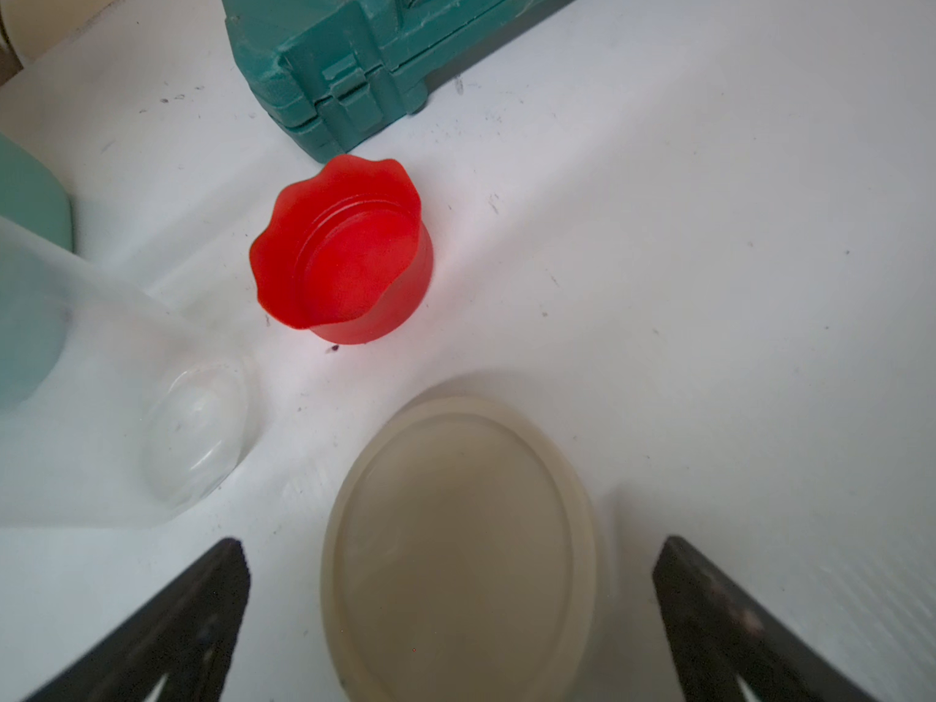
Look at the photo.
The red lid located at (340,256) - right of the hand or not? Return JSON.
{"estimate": false}
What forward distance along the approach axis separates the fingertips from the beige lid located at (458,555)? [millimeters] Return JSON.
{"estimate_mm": 20}
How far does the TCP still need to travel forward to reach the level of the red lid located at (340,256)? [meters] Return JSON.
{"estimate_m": 0.117}
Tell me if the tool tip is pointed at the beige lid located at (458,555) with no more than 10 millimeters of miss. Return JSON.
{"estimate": false}
